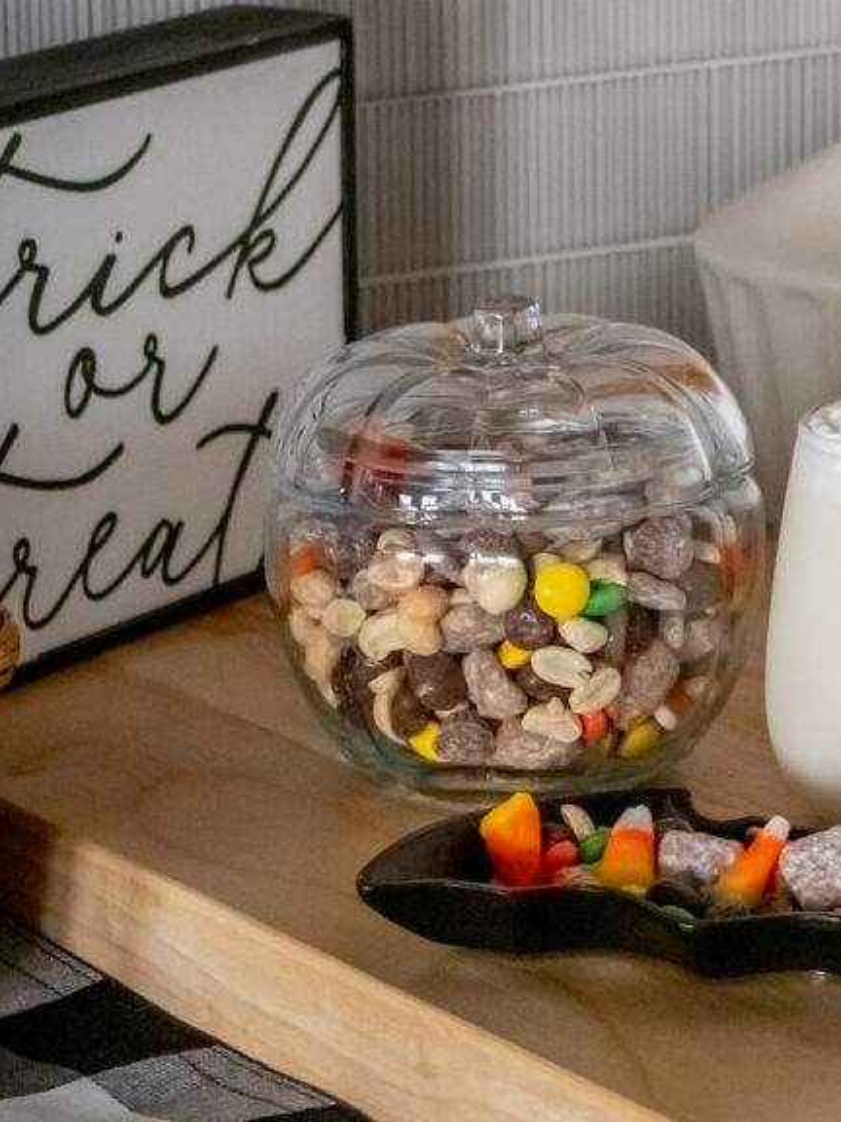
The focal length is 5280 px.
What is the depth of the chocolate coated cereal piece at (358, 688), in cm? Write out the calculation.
Opposite edges: (367, 657), (342, 717)
True span ≈ 1.8 cm
Span in pixels = √((367 - 342)² + (717 - 657)²) = 65 px
Distance = focal length × true span / span in pixels = 5280 × 1.8 / 65 = 146.2 cm
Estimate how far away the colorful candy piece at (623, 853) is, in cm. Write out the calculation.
Opposite edges: (631, 806), (631, 891)
True span ≈ 2.2 cm
Span in pixels = 891 - 806 = 85 px
Distance = focal length × true span / span in pixels = 5280 × 2.2 / 85 = 136.7 cm
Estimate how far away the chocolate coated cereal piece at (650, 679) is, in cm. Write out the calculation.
Opposite edges: (613, 716), (675, 654)
True span ≈ 2.5 cm
Span in pixels = √((675 - 613)² + (716 - 654)²) = 88 px
Distance = focal length × true span / span in pixels = 5280 × 2.5 / 88 = 150.0 cm
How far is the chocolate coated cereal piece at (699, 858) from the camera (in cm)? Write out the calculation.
Opposite edges: (658, 846), (740, 846)
True span ≈ 2.2 cm
Span in pixels = 740 - 658 = 82 px
Distance = focal length × true span / span in pixels = 5280 × 2.2 / 82 = 141.7 cm
